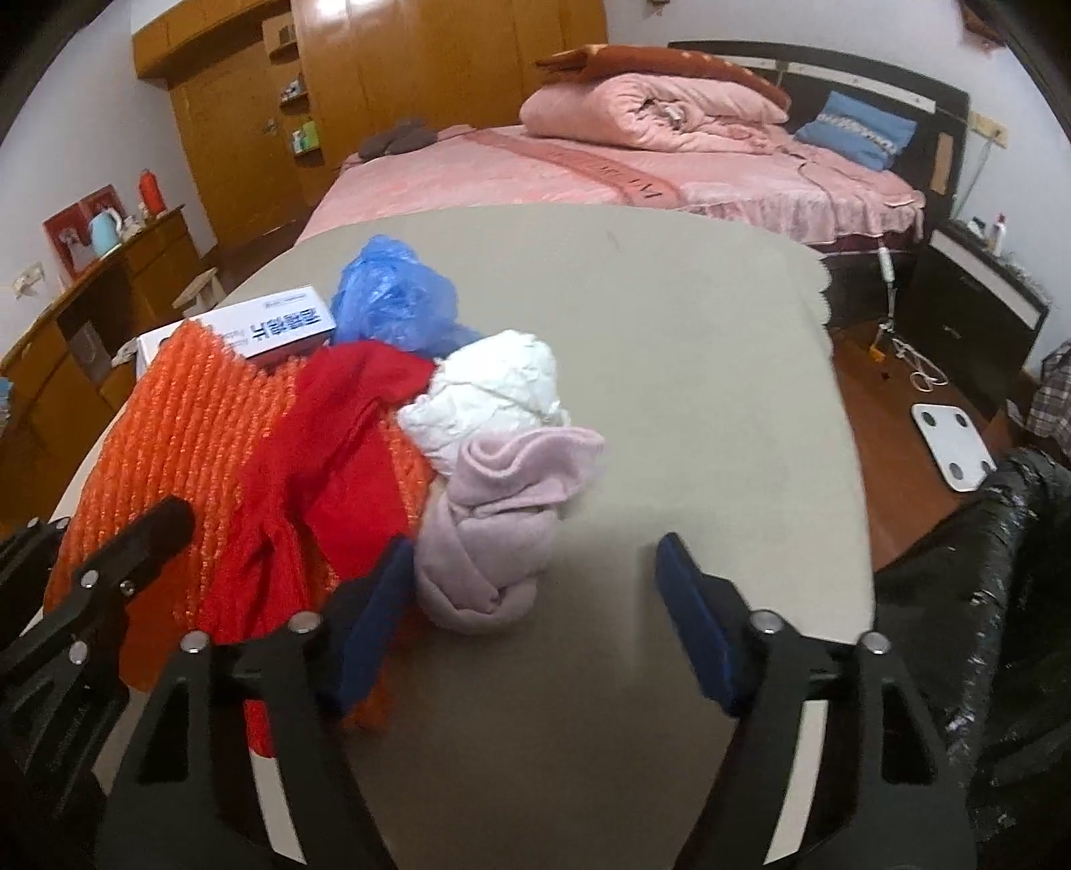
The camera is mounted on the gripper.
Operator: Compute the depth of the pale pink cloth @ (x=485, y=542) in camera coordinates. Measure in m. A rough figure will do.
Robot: Around 0.11 m
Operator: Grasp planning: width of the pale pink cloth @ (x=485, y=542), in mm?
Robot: Around 37 mm
